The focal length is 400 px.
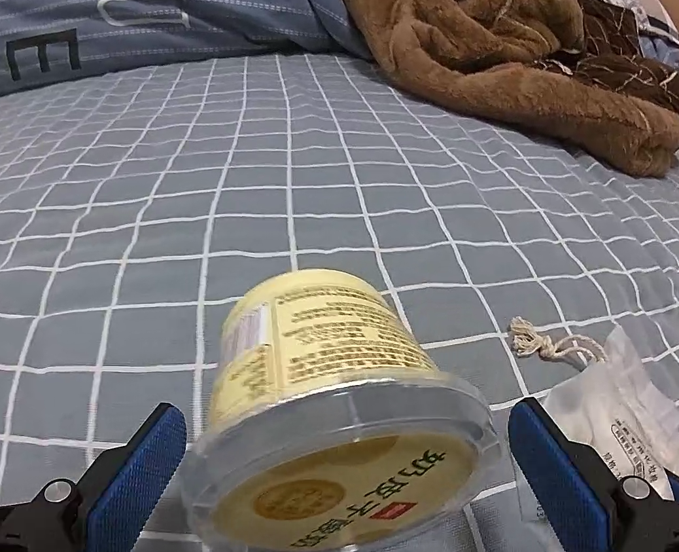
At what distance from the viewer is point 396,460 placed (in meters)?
0.084

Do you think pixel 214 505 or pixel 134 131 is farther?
pixel 134 131

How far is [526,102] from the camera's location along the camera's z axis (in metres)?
0.423

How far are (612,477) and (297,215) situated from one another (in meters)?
0.227

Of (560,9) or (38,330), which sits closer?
(38,330)

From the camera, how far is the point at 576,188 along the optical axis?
0.349m

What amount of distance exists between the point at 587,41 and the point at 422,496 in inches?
33.98

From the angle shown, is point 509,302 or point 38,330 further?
point 509,302

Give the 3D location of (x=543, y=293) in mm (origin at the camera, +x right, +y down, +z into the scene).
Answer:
(125, 10, 225)

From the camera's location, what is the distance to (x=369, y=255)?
0.768 ft

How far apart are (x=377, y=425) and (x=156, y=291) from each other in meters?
0.161

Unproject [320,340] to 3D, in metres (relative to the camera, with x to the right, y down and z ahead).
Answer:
(-0.005, 0.016, 0.096)

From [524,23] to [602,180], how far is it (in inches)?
11.05

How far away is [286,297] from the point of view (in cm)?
11.8

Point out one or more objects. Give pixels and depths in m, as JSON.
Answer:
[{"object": "yellow cup", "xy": [330, 412], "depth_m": 0.073}, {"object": "checkered bed", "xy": [284, 183], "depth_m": 0.289}]

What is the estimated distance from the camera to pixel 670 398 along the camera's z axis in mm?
175

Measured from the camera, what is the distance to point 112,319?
18.0cm

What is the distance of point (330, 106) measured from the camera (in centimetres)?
43.9
